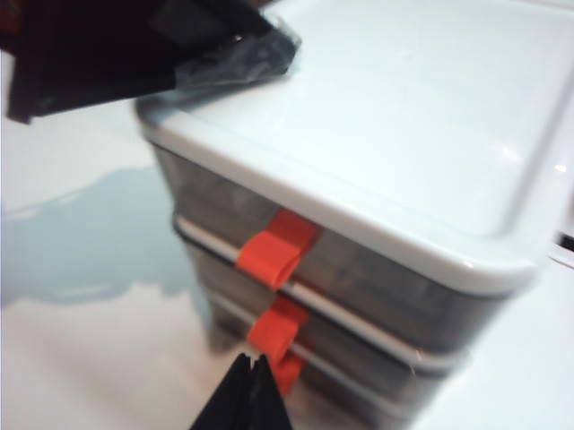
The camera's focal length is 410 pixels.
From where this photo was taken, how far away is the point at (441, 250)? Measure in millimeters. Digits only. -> 90
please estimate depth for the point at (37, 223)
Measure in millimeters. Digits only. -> 307
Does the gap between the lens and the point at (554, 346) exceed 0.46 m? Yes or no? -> No
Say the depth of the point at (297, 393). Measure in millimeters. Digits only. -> 222
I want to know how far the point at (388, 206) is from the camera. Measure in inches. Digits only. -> 3.8
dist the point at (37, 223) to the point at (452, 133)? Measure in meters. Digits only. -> 0.306
